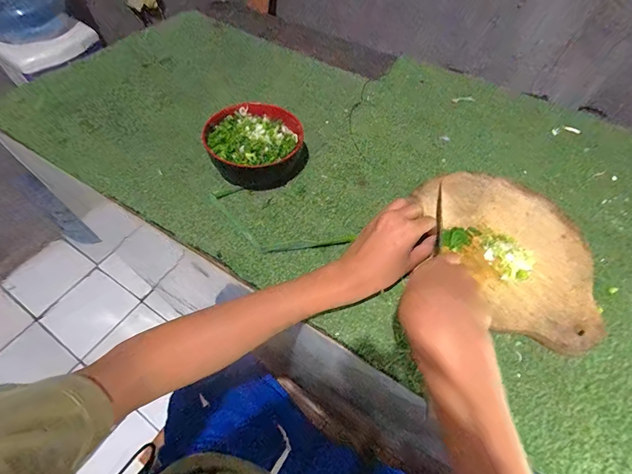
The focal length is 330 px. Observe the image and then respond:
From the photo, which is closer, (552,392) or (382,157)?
(552,392)

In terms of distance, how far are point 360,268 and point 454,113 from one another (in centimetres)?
40.0

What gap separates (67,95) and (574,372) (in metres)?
0.883

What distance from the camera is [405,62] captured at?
2.258ft

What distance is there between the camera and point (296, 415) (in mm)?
599

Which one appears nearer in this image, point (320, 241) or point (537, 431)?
point (537, 431)

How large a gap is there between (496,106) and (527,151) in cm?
12.2

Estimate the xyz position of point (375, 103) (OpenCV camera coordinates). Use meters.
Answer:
(0.112, -0.251, 0.611)

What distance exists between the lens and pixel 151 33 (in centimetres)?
55.3

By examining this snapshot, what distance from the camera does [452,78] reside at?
26.02 inches

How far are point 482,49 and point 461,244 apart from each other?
1.136 meters

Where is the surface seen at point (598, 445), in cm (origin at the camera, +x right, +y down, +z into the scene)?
(27.7, 20.4, 31.8)

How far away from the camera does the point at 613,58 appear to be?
1.023 m

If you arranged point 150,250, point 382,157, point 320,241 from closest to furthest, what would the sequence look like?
point 320,241 < point 382,157 < point 150,250

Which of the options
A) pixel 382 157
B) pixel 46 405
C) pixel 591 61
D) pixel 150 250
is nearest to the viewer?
pixel 46 405

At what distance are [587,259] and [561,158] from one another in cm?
21.4

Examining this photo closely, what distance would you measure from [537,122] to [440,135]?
0.646 feet

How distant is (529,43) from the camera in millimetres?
1123

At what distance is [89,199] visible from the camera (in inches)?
37.36

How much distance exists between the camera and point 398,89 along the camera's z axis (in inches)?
24.92

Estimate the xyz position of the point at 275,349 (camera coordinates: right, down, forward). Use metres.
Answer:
(-0.081, 0.223, 0.645)

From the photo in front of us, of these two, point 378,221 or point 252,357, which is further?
point 252,357

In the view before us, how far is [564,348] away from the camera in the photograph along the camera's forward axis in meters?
0.355
